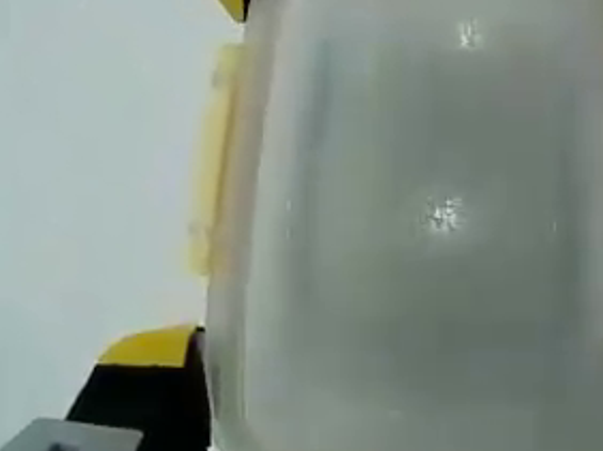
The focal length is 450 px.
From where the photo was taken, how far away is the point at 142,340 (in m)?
0.103

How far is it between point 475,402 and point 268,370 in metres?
0.046

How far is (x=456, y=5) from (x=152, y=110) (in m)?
0.162

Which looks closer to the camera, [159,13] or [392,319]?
[392,319]

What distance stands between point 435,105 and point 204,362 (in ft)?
0.277

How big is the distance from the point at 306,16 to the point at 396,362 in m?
0.088

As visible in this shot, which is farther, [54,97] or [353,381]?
[54,97]

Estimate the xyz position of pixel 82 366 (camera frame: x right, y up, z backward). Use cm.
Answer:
(-12.2, -8.0, -21.7)

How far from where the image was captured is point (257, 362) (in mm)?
104

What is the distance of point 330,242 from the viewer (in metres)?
0.102

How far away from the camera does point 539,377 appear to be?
8.3 centimetres

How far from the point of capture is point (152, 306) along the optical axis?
20.3cm

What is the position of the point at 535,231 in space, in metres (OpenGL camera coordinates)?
(0.049, -0.003, -0.087)

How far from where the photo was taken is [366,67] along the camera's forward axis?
103 millimetres

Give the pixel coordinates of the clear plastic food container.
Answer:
(437,219)

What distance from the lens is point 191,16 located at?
0.696 ft

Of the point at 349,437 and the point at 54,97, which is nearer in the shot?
the point at 349,437

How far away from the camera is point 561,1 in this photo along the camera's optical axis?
0.287ft
